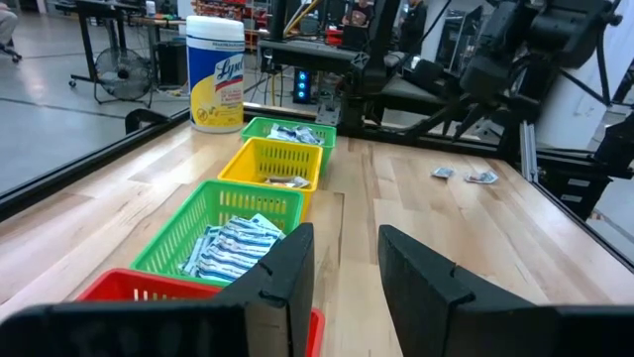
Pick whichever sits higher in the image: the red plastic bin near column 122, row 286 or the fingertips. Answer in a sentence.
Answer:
The fingertips are higher in the image.
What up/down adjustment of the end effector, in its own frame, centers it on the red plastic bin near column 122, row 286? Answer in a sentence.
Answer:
According to the wrist camera, the red plastic bin near column 122, row 286 sits relative to the claw's center line at 0.093 m down.
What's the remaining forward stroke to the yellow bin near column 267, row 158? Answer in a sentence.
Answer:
The approach-axis offset between the TCP and the yellow bin near column 267, row 158 is 0.399 m.
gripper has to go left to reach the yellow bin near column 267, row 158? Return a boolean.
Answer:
true
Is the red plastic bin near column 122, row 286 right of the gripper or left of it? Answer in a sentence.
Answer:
With the gripper as reference, the red plastic bin near column 122, row 286 sits to the left.
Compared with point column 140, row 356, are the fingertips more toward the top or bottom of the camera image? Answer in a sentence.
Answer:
The fingertips are nearer the top of the camera image than point column 140, row 356.
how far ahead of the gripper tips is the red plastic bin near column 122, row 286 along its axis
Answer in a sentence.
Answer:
Along the gripper's pointing direction, the red plastic bin near column 122, row 286 lies ahead of the fingertips by 0.092 m.
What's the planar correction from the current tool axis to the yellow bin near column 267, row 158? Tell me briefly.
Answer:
The gripper should go 0.095 m left and 0.085 m down.
